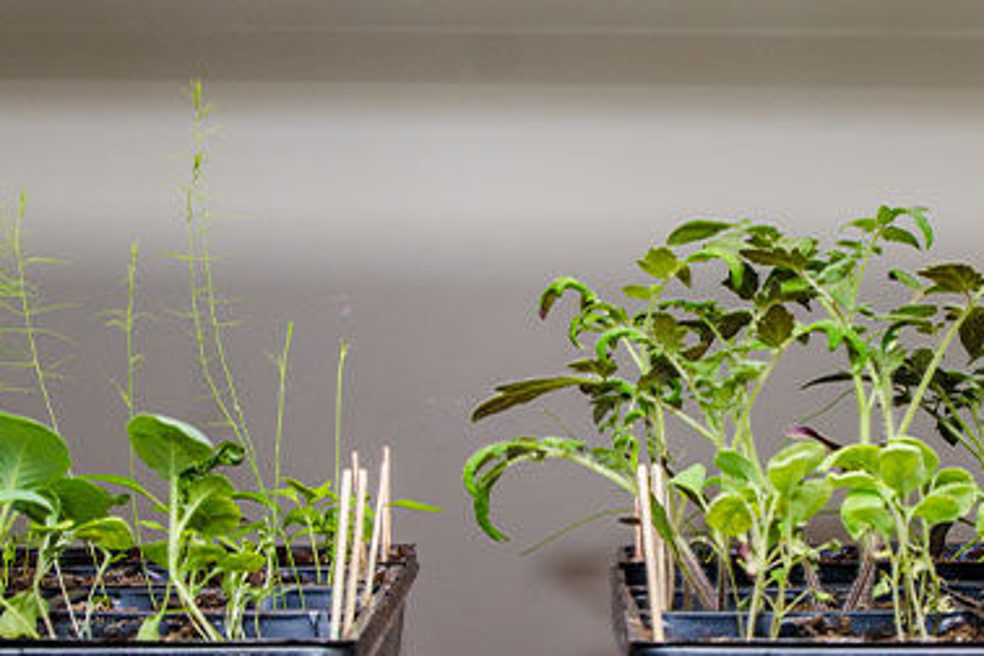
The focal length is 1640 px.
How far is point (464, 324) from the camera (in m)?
0.936
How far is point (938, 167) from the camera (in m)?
0.939
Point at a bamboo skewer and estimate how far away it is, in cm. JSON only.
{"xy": [649, 553], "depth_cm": 65.2}
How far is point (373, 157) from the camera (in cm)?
93.8
